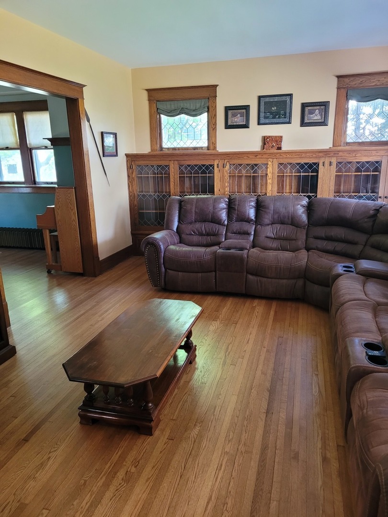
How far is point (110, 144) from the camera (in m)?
5.151
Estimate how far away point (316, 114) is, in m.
5.138
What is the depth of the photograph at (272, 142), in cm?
528.9
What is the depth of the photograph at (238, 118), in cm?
542.7
